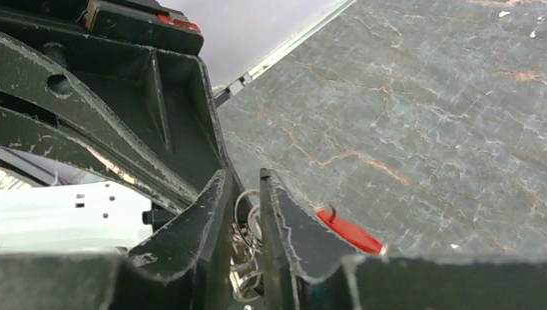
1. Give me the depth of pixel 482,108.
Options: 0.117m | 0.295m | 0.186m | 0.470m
0.470m
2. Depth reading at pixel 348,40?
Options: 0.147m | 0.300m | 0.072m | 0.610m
0.610m
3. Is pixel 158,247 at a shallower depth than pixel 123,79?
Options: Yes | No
Yes
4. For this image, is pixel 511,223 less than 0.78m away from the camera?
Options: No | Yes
Yes
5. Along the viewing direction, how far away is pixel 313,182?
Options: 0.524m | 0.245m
0.524m
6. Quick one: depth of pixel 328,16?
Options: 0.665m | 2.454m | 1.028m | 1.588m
0.665m
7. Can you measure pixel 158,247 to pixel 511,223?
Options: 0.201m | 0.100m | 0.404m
0.404m
